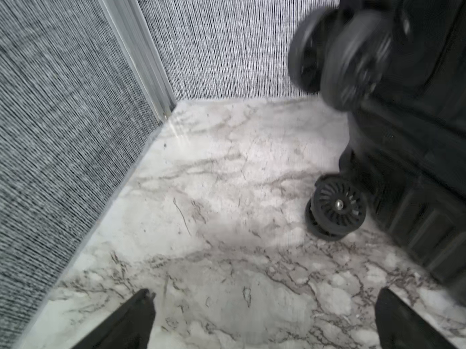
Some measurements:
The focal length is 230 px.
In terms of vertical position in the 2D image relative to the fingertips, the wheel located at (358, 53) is further up.
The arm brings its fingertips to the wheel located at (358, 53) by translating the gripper 5.5 centimetres to the right, 8.6 centimetres up and 7.7 centimetres forward.
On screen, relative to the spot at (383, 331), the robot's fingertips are higher.
